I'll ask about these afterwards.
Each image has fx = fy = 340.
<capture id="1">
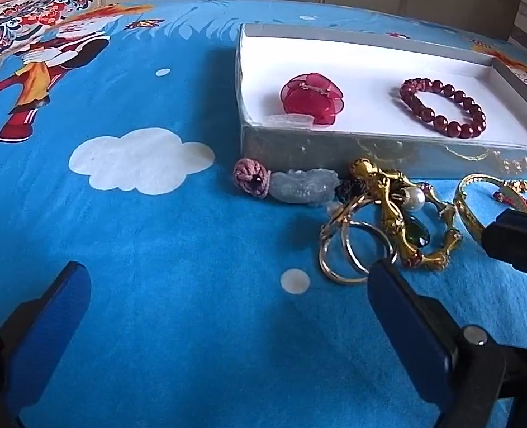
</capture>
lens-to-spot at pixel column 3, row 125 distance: 20.3 cm.
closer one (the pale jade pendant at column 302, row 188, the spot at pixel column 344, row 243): The spot at pixel column 344, row 243.
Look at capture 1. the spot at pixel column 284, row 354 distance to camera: 12.3 cm.
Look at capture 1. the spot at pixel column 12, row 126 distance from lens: 20.3 cm.
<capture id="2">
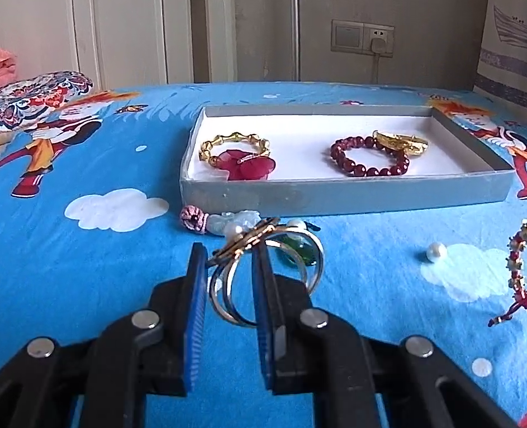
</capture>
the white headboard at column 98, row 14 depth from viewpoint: 80.7 cm.
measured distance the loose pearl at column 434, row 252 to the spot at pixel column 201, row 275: 16.9 cm.
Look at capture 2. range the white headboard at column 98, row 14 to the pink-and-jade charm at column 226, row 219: 93.9 cm.
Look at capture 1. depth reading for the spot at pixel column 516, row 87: 27.0 cm.
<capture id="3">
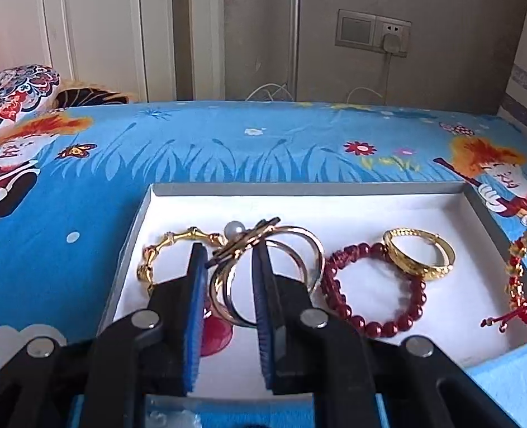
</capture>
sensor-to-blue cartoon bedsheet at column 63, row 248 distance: 24.4 cm.
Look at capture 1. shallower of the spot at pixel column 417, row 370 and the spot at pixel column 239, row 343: The spot at pixel column 417, row 370.
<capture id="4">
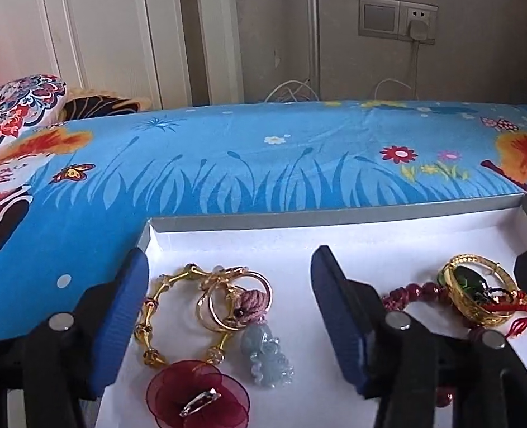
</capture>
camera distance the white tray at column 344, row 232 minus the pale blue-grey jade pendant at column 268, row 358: 6.2 cm.
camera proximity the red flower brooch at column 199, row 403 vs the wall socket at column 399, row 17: The red flower brooch.
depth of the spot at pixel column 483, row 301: 16.7 cm.
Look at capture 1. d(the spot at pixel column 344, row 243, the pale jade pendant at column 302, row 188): 3.9 cm.
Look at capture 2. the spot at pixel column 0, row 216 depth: 23.7 cm.
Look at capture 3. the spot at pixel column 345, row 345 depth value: 6.8 cm.
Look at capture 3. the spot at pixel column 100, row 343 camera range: 6.3 cm.
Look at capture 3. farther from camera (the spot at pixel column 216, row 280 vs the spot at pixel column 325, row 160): The spot at pixel column 325, row 160.
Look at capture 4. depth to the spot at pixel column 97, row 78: 76.2 cm.
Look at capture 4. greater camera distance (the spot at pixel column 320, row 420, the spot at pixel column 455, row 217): The spot at pixel column 455, row 217.
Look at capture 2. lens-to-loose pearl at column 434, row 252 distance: 20.7 cm.
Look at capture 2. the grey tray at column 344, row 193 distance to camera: 24.2 cm.
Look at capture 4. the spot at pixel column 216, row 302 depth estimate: 19.0 cm.
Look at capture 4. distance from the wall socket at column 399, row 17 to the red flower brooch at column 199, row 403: 73.2 cm.
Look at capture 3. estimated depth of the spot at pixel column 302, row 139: 39.1 cm.
